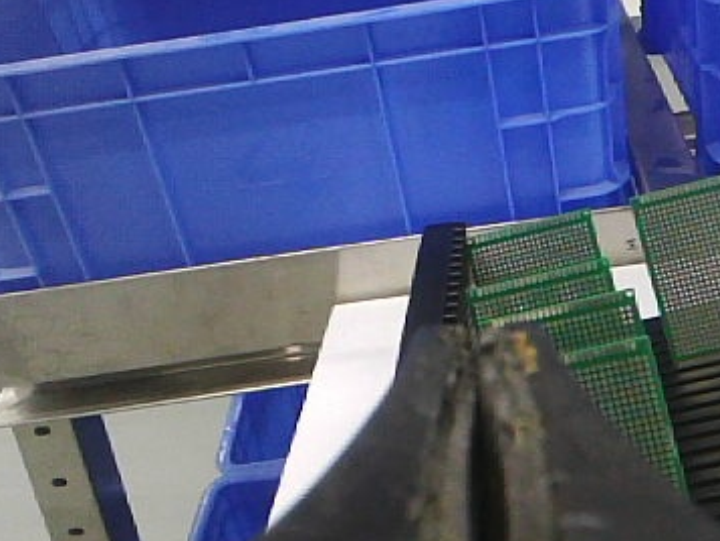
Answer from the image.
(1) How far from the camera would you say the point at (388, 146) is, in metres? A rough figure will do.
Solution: ~0.57 metres
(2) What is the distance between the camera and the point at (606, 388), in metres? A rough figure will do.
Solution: ~0.33 metres
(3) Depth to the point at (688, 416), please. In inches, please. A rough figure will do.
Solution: ~16 inches
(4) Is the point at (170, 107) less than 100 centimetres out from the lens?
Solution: Yes
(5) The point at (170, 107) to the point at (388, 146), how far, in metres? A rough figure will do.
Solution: ~0.13 metres
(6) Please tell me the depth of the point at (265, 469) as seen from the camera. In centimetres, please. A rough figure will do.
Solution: ~105 centimetres
